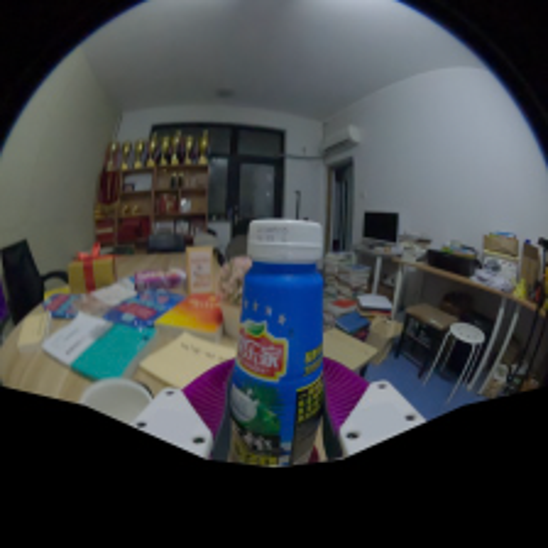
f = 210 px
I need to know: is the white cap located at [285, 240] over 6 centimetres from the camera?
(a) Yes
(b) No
a

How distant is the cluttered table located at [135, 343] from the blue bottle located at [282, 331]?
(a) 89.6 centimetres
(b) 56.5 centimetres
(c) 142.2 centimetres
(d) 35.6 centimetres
d

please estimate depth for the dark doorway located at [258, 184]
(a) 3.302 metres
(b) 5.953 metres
a

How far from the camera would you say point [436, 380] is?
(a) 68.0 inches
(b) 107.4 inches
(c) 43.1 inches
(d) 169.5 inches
c

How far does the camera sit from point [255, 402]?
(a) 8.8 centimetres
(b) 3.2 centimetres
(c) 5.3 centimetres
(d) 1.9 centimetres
a

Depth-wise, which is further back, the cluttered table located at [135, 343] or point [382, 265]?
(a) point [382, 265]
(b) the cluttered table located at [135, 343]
a

